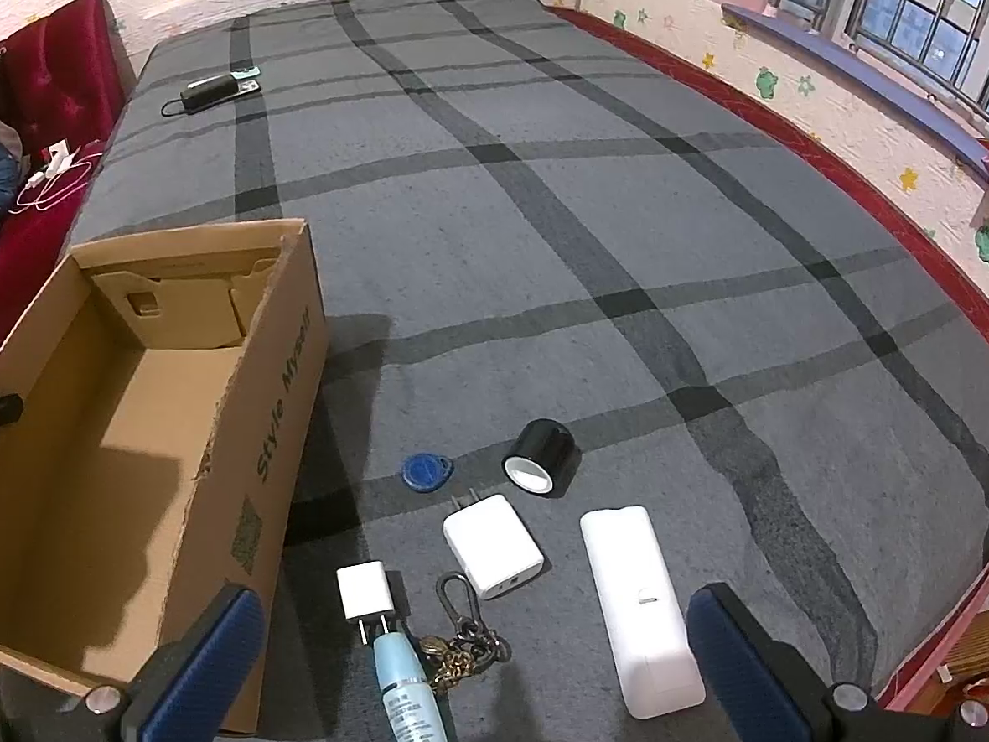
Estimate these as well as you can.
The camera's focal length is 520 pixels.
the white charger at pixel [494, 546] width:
4.5 cm.
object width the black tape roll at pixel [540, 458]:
3.4 cm.
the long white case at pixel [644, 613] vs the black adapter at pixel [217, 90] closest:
The long white case.
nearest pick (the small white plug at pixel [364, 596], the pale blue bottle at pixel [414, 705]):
The pale blue bottle.
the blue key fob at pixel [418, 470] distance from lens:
33.2 cm.
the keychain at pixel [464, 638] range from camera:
27.6 cm.
